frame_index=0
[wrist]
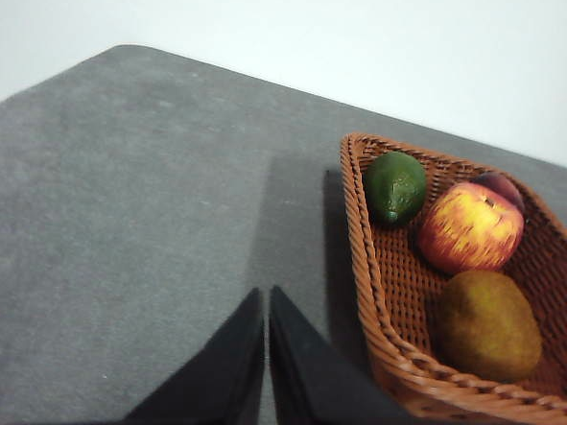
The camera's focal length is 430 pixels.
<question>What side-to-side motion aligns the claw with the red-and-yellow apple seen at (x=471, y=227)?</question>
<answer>right by 15 cm</answer>
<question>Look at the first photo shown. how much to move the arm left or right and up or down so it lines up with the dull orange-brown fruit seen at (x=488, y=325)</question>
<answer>right by 13 cm; down by 9 cm</answer>
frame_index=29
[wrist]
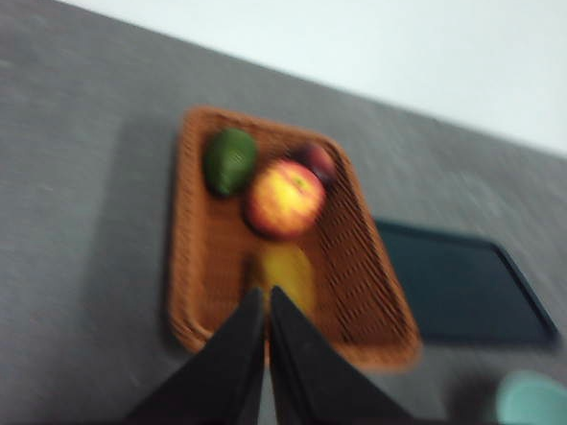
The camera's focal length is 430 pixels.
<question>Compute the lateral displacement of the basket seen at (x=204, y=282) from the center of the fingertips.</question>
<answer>left by 5 cm</answer>
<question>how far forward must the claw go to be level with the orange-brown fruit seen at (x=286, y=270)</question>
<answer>20 cm</answer>
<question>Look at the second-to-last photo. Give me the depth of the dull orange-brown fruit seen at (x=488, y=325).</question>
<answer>25 cm</answer>
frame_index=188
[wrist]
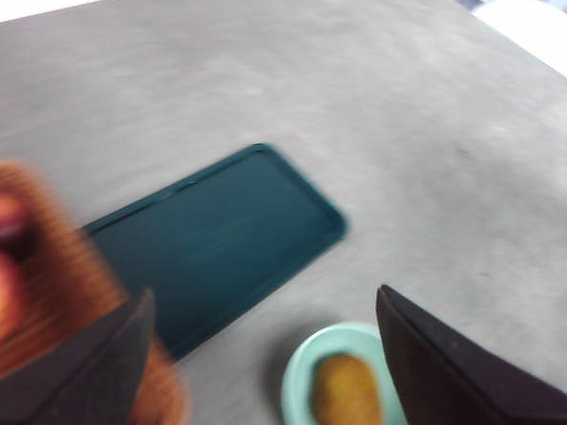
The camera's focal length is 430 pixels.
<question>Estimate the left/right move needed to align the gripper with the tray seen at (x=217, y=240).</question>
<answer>left by 5 cm</answer>
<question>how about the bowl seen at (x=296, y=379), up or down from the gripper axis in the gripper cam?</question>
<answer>down</answer>
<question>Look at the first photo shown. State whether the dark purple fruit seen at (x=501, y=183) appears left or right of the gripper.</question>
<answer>right</answer>
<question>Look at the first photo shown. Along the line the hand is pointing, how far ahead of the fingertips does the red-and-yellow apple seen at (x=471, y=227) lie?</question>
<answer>19 cm</answer>
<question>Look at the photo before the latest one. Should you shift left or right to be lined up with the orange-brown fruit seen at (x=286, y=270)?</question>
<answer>right</answer>
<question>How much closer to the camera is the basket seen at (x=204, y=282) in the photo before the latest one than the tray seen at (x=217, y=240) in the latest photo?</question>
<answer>9 cm</answer>
